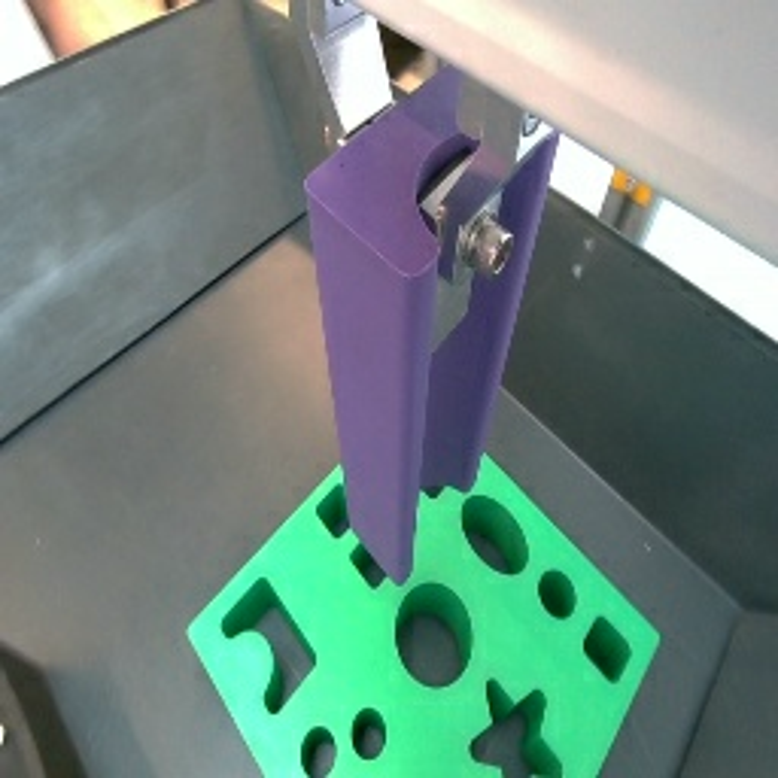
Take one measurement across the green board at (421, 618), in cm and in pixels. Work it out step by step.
True size ≈ 30.5 cm
Endpoints: (199, 618), (642, 618)
Size in the image = 642 - 199 = 443 px
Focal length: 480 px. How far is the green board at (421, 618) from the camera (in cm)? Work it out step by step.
Distance = focal length · true size / size in the image = 480 · 30.5 / 443 = 33.0 cm
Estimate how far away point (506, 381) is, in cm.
47.3
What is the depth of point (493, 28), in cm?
7.3
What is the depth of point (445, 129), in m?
0.120
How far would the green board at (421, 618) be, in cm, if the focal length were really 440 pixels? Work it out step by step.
Distance = focal length · true size / size in the image = 440 · 30.5 / 443 = 30.3 cm
